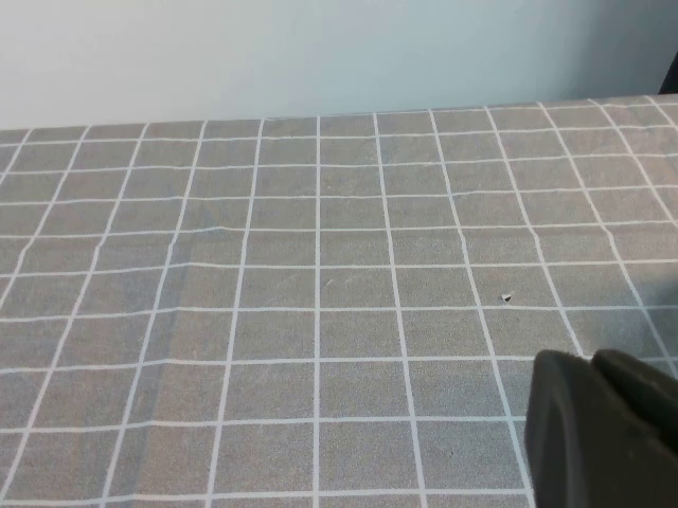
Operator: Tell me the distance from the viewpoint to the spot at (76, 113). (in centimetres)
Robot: 63.9 cm, roughly.
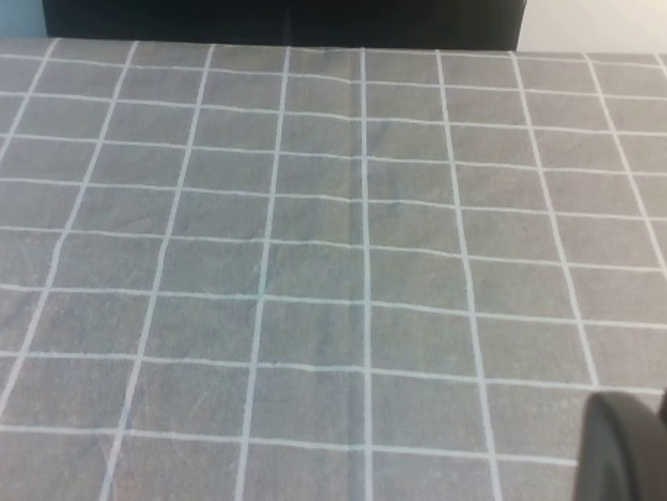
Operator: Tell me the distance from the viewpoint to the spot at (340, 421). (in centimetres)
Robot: 38.2 cm, roughly.
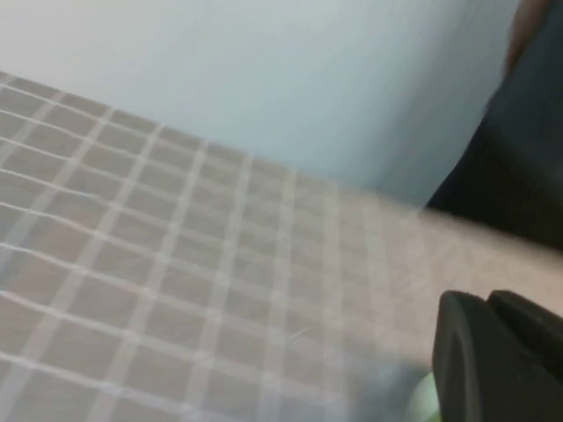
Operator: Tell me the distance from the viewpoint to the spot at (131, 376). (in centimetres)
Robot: 33.7 cm, roughly.
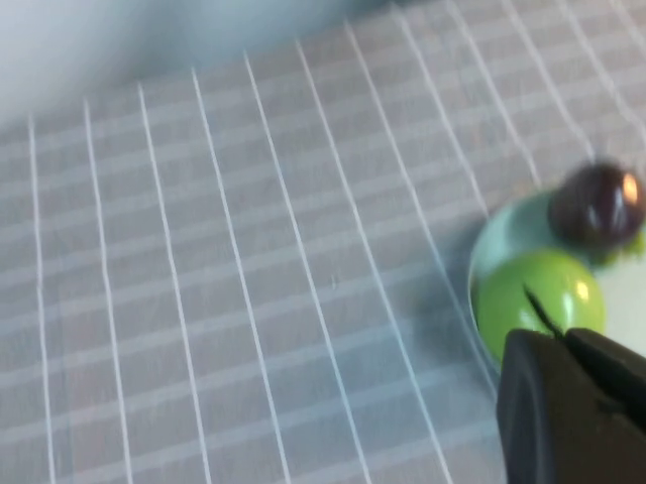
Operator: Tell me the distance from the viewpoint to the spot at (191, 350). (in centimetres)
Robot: 45.9 cm, roughly.
